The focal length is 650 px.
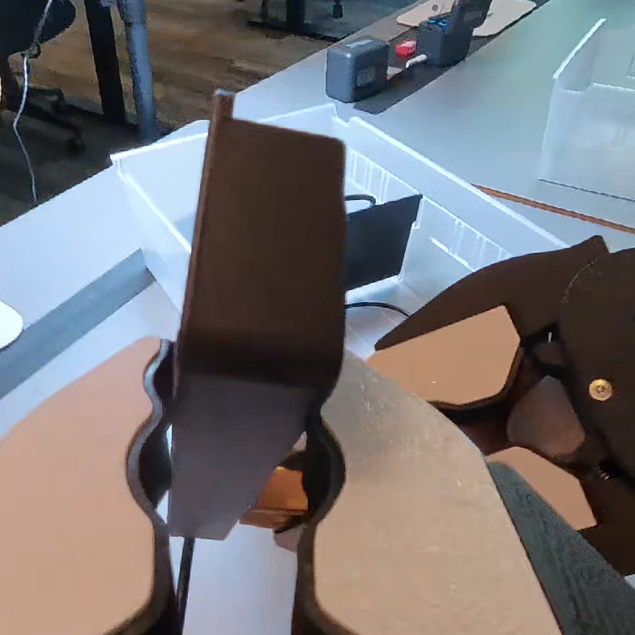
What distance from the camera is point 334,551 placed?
0.077 m

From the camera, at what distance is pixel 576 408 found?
19.4 cm

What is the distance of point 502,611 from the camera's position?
0.237ft

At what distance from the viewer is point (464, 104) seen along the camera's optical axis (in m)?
0.893

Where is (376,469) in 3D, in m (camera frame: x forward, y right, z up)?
(0.093, 0.008, -0.022)

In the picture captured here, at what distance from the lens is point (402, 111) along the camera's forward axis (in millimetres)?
873

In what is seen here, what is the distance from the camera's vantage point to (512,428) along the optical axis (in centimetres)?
20.8

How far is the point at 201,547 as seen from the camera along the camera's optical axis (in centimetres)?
36.5

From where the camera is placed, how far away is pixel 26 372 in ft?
1.550

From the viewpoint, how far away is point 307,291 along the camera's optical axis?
0.093 meters
